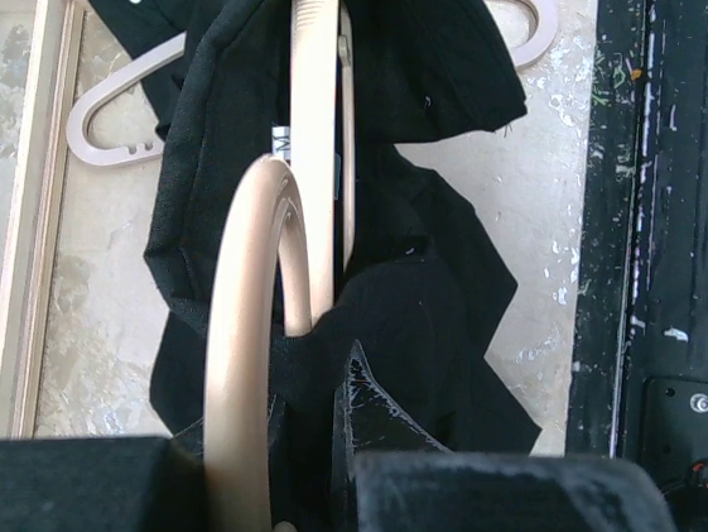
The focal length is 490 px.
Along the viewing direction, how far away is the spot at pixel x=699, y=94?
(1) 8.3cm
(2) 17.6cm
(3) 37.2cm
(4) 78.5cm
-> 3
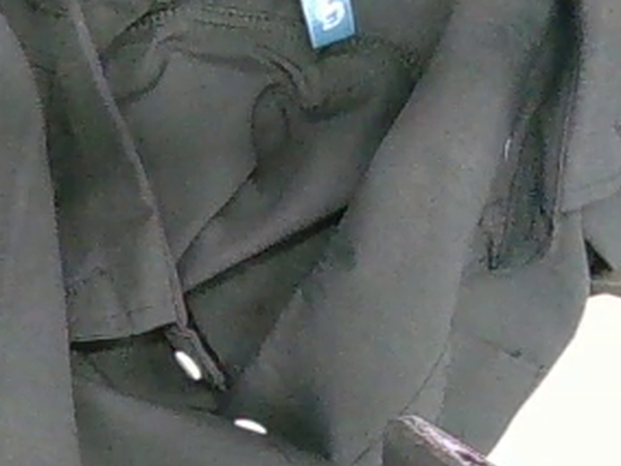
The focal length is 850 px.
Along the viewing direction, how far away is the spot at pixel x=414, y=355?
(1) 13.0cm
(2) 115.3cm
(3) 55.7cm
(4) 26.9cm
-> 4
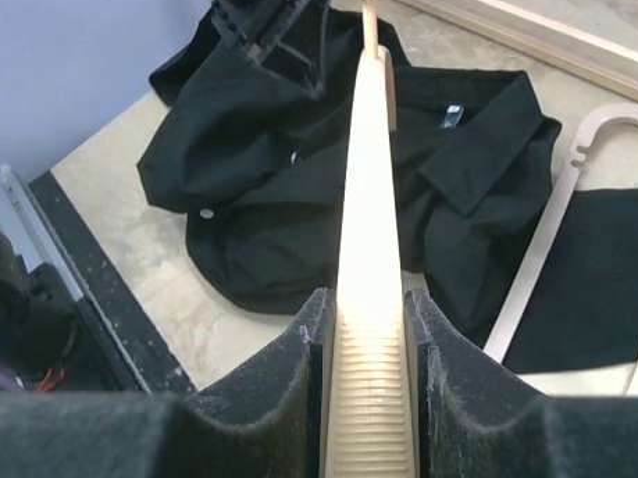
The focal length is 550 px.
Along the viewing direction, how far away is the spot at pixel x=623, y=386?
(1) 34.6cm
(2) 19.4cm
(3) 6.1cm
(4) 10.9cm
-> 1
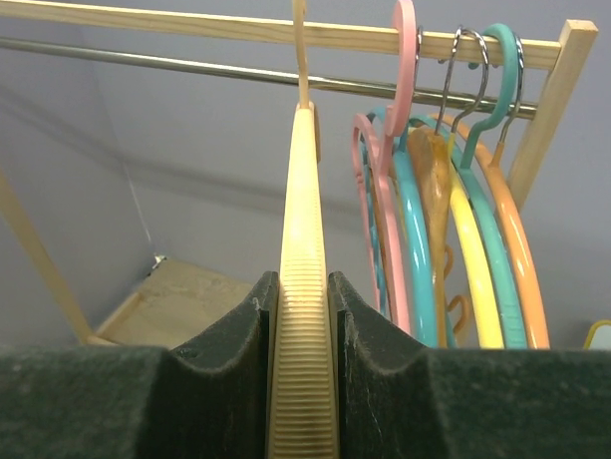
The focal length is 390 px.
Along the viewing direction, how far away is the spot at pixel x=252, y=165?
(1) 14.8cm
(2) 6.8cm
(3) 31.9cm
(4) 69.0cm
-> 4
